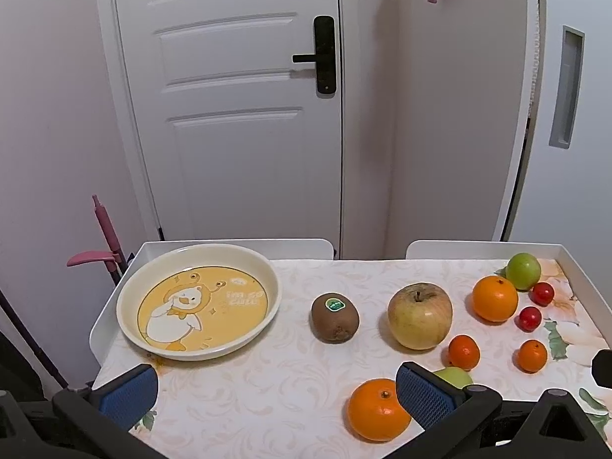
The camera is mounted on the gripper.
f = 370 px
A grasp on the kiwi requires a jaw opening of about 54 millimeters.
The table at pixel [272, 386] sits 366 millimeters from the camera.
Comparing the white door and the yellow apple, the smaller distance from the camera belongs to the yellow apple.
